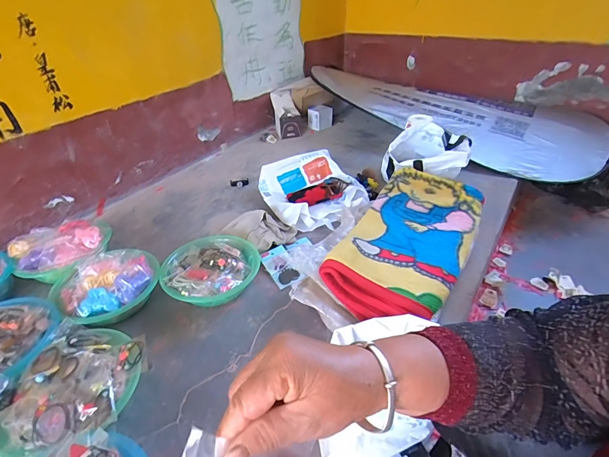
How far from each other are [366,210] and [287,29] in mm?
1272

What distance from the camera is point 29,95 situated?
97.8 cm

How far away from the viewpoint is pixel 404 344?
283 mm

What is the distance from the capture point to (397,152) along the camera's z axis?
1323 millimetres

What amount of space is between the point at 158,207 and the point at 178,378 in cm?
69.1

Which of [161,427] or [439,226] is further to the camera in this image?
[439,226]

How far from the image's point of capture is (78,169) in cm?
113.5

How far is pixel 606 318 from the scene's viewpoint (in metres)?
0.263

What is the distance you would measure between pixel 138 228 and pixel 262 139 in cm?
79.8

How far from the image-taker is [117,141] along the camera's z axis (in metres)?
1.217

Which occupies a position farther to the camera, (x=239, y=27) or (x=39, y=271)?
(x=239, y=27)

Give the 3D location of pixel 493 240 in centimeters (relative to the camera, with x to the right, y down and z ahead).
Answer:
(56.3, 3.6, 103.9)

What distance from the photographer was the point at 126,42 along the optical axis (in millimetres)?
1198

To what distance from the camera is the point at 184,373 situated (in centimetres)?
70.5

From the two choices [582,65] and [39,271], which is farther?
[582,65]

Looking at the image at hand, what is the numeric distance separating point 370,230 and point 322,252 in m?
0.157

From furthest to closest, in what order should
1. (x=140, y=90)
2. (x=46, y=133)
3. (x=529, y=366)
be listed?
(x=140, y=90), (x=46, y=133), (x=529, y=366)

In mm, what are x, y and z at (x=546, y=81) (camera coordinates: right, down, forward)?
(1180, -718, 1698)

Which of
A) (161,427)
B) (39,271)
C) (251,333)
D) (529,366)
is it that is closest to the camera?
(529,366)

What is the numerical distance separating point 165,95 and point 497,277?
1.338 m

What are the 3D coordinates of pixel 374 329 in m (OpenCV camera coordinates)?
(0.137, 0.196, 0.679)

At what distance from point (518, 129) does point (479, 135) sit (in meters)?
0.180

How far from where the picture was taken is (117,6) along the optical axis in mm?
1139
